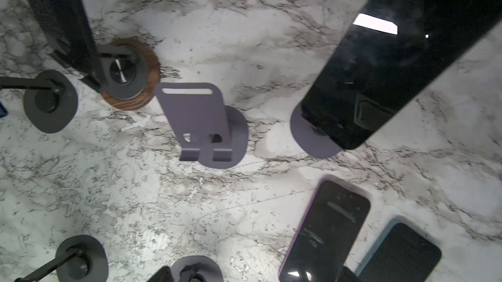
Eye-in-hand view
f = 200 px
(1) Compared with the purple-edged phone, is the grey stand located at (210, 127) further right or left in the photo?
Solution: Left.
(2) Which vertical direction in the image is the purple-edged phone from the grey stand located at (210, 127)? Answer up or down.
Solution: Down.
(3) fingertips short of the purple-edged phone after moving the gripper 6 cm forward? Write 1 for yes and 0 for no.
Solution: 1
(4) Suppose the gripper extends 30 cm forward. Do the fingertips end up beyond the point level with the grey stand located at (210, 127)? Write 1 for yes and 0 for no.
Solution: 1
